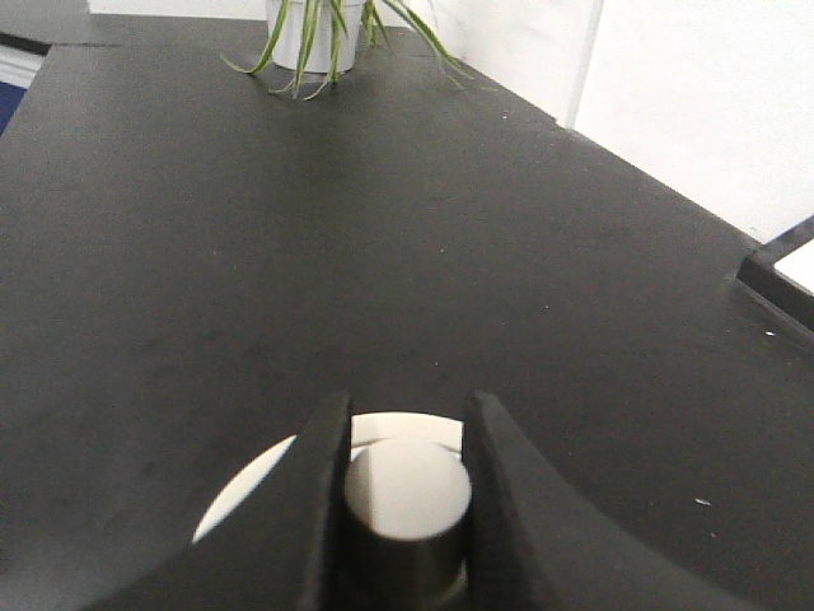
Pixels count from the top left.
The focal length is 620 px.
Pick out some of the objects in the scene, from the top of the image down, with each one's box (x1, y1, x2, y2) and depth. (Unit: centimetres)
1. green potted plant: [225, 0, 468, 99], 88.9 cm
2. white plate: [192, 411, 463, 544], 14.6 cm

